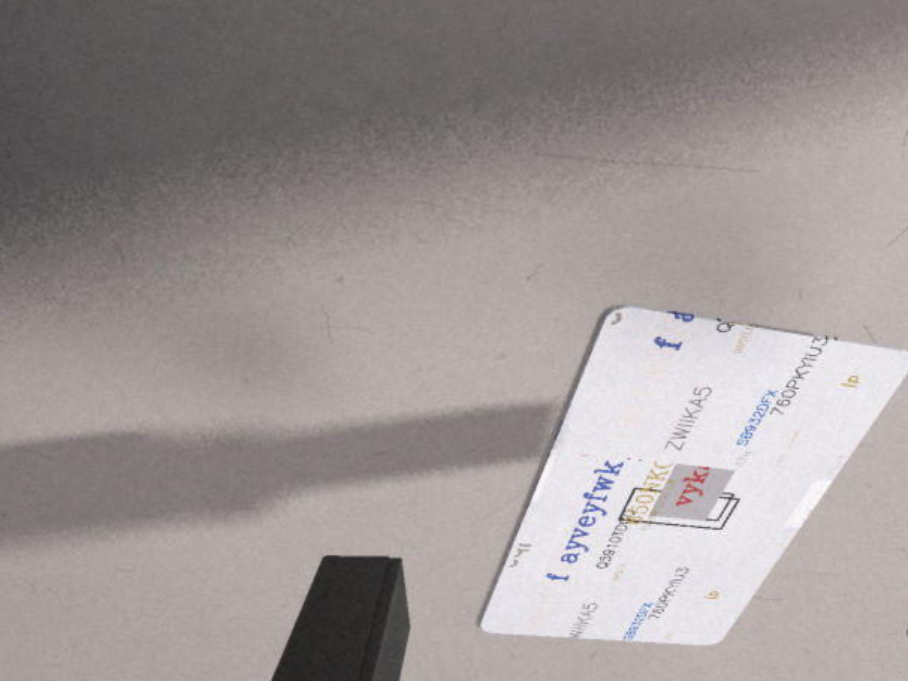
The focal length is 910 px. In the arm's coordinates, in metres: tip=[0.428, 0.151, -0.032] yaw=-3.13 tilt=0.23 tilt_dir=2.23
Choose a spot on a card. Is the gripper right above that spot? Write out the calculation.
Card: pixel (684, 475)
Going straight down, the gripper lands at: (606, 380)
Error right in the picture ≈ 0.015 m
Error up in the picture ≈ -0.025 m
Picture right, in the arm's axes = (cos(yaw), sin(yaw)) = (cos(-3.13), sin(-3.13)) = (-1.000, -0.012)
Picture up, in the arm's axes = (-sin(yaw), cos(yaw)) = (0.012, -1.000)
Move = error right × picture right + error up × picture up = 0.015 × (-1.000, -0.012) + (-0.025) × (0.012, -1.000) = (-0.015, 0.025) m
Target = tip + move = (0.428, 0.151) + (-0.015, 0.025) = (0.413, 0.176) m
Distance to move = √((-0.015)² + 0.025²) = 0.029 m
Lined up (within 0.02 m)? 0.029 ≥ 0.02, so no
